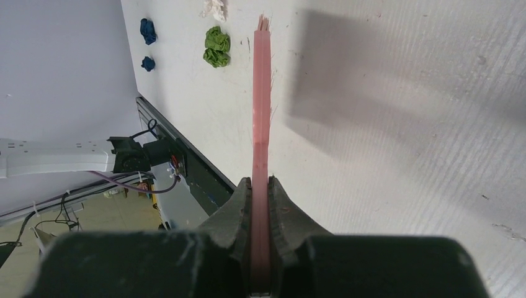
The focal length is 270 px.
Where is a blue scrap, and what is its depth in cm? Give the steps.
Pixel: (148, 34)
Edge pixels: (144, 18), (151, 43)
Span in pixels = sqrt((151 - 144)**2 + (43 - 18)**2) = 26 px
Real span ~ 5.8 cm
Distance from the camera = focal length * real span / span in pixels = 270 * 5.8 / 26 = 60.2 cm
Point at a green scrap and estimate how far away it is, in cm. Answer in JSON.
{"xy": [218, 58], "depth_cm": 36.7}
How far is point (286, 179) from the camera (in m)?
0.335
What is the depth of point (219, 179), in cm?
53.0
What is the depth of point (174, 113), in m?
0.614
